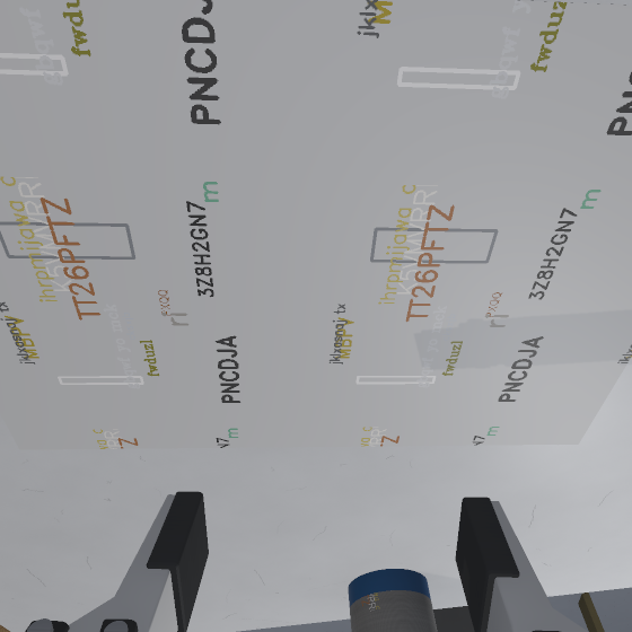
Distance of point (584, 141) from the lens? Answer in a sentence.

The range from the camera to point (584, 141) is 180 mm.

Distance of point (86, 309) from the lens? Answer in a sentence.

The range from the camera to point (86, 309) is 218 mm.

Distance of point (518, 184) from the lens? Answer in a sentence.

The range from the camera to point (518, 184) is 189 mm.

